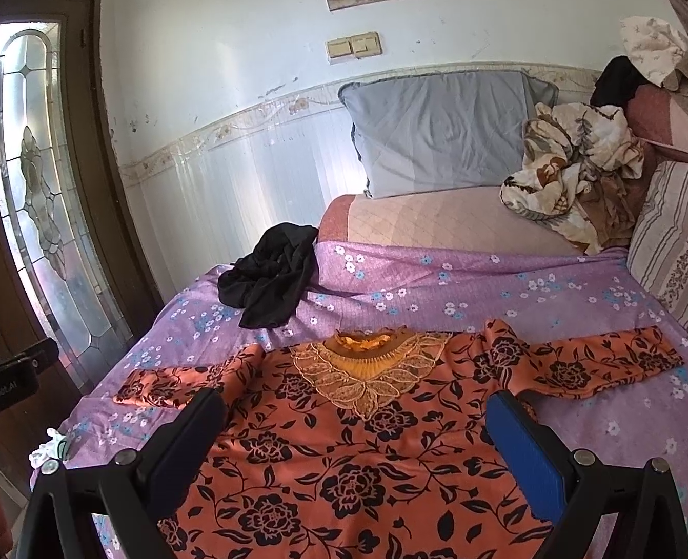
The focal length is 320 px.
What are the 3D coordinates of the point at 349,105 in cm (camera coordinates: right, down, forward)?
(1.4, -50.9, 82.0)

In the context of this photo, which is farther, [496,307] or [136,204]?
[136,204]

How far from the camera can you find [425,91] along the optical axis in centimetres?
75.3

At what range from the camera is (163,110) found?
0.966 m

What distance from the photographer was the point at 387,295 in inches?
27.35

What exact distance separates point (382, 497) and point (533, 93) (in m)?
1.040

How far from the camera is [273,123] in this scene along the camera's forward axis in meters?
0.944

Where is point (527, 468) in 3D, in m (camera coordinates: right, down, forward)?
(0.057, 0.058, 0.072)

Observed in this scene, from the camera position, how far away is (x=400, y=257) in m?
0.734

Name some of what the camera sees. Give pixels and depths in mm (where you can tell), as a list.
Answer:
- gold lace collar (372, 371)
- grey pillow (443, 129): 771 mm
- crumpled black garment (272, 288): 753 mm

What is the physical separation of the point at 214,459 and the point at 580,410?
1.640 ft

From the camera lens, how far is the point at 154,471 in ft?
0.206

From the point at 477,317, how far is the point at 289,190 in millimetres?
747

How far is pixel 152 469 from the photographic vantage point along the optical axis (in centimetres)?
6.3

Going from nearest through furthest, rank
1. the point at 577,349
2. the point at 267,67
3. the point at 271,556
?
the point at 271,556 → the point at 577,349 → the point at 267,67

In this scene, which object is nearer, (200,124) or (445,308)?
(445,308)

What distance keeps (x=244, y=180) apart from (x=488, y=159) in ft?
2.631

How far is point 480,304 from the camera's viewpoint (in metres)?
0.613
